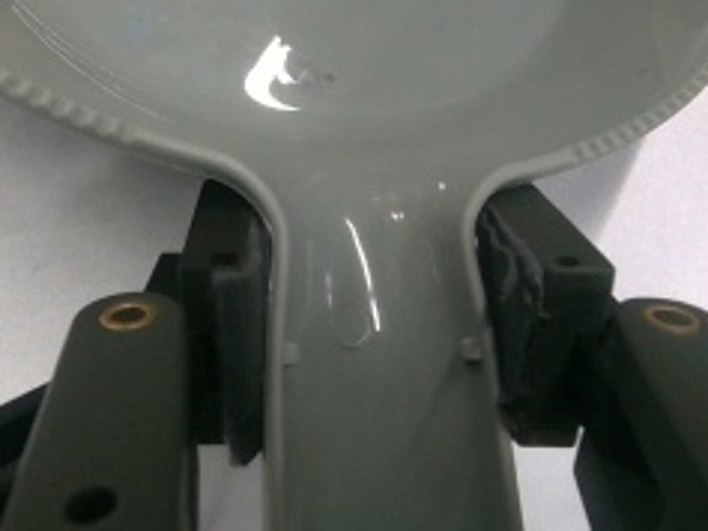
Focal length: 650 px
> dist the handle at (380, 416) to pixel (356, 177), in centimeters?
Around 4.0 cm, point to point.
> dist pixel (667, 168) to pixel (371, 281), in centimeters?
Around 8.9 cm, point to point.
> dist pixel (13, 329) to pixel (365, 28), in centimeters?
Around 8.5 cm, point to point.
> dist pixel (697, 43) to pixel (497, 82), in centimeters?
Around 3.5 cm, point to point.
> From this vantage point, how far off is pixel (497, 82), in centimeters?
Its depth is about 13.4 cm.
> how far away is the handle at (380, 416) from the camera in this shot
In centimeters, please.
8.8 cm.
